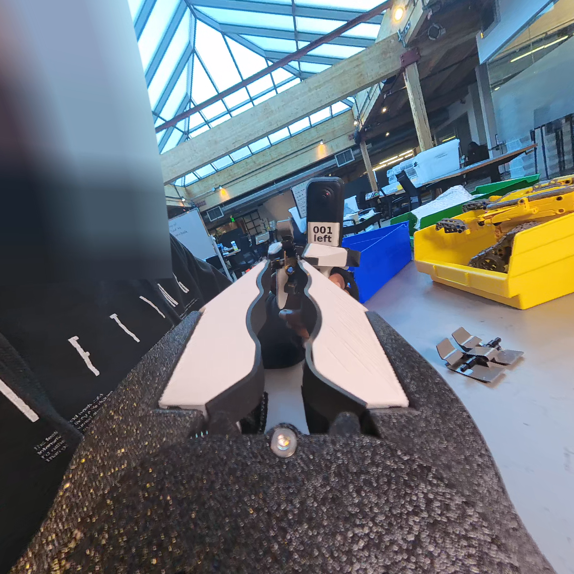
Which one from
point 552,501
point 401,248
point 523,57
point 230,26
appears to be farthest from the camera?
point 230,26

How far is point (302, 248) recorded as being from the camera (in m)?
0.246

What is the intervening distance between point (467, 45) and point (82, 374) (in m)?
7.365

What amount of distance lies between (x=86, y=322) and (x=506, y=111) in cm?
670.9

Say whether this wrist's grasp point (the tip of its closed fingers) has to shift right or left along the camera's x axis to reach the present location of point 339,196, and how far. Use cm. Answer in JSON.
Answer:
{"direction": "right", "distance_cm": 6.0}

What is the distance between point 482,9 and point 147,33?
5679 millimetres

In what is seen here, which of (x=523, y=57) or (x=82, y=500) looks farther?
(x=523, y=57)

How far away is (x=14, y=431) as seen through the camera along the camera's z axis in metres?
0.134

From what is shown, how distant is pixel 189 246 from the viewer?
302.3cm

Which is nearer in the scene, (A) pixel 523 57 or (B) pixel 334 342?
(B) pixel 334 342

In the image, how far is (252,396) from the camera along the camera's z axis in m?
0.072

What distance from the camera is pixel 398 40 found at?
4.159 meters

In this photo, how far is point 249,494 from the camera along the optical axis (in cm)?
4.4

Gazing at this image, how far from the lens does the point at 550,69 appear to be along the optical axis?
139.59 inches

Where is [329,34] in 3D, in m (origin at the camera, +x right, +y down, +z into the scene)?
(0.694, -4.143, 3.952)

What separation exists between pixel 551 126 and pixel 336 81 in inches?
139.99

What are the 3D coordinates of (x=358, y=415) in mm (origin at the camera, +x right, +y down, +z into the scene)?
(19, 34, 63)

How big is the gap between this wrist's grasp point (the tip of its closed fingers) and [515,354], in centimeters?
25.6

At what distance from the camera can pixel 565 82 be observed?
11.239 ft

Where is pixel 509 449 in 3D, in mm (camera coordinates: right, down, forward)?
(158, 115, 171)

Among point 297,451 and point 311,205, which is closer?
point 297,451

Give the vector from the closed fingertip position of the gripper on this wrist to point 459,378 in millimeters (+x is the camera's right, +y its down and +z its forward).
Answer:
(174, 106, 90)

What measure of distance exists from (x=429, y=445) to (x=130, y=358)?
0.231m

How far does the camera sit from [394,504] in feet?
0.142

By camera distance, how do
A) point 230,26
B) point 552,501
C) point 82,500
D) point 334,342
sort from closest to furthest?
point 82,500 → point 334,342 → point 552,501 → point 230,26

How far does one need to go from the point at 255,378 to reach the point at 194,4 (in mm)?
6547

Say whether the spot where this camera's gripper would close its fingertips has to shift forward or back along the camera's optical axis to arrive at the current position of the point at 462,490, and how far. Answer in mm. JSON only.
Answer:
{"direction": "back", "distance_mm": 105}
